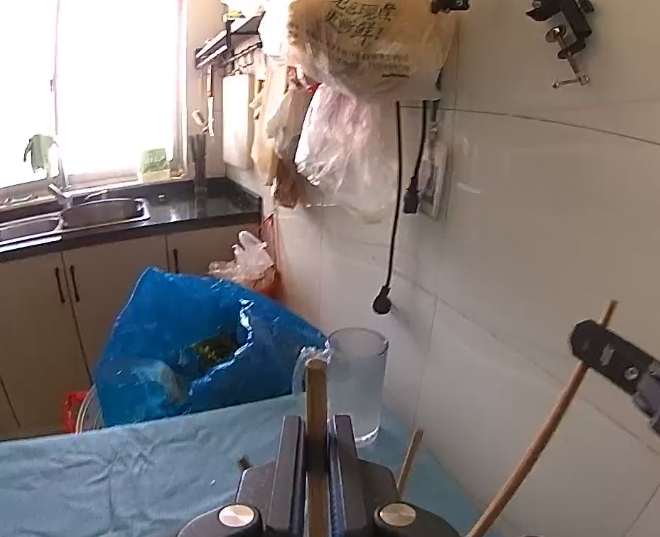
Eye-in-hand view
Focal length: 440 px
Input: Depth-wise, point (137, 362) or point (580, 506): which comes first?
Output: point (580, 506)
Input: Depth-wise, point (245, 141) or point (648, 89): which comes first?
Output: point (648, 89)
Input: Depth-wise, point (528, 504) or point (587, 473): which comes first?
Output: point (587, 473)
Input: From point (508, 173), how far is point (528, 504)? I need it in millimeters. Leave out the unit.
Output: 463
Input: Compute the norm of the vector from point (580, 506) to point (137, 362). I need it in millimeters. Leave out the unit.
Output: 787
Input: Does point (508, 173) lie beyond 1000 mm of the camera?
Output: No.
